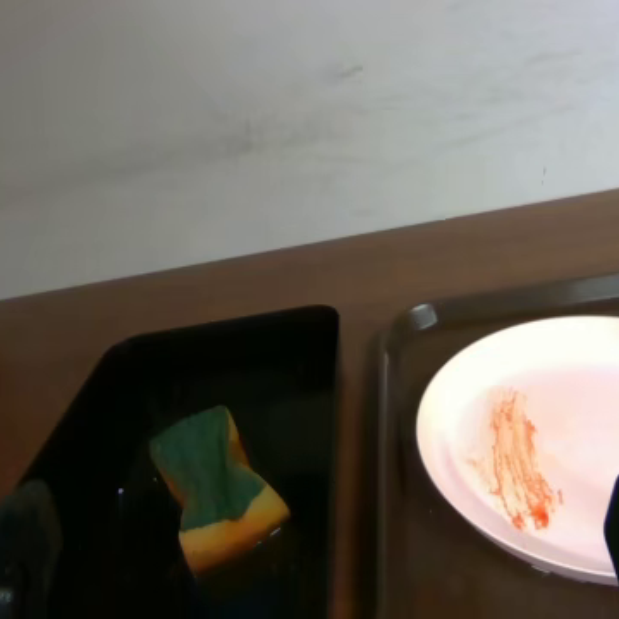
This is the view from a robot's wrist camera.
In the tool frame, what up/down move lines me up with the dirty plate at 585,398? down: 120 mm
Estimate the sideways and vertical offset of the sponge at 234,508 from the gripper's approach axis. left: 52 mm; down: 145 mm
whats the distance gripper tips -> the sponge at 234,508 209 mm
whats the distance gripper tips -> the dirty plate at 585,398 280 mm
